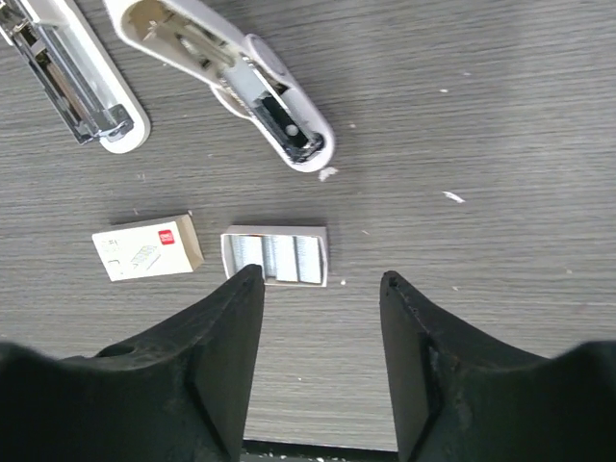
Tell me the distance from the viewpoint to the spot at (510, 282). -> Relative to the camera, the spot at (510, 282) sits at a depth of 213 mm.
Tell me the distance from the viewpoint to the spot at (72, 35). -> Relative to the camera, the spot at (72, 35) sits at a depth of 203 mm.
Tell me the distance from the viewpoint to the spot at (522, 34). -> Relative to the camera, the spot at (522, 34) sits at a depth of 171 mm.
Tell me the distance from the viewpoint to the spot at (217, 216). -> Relative to the camera, the spot at (217, 216) sits at a depth of 236 mm.
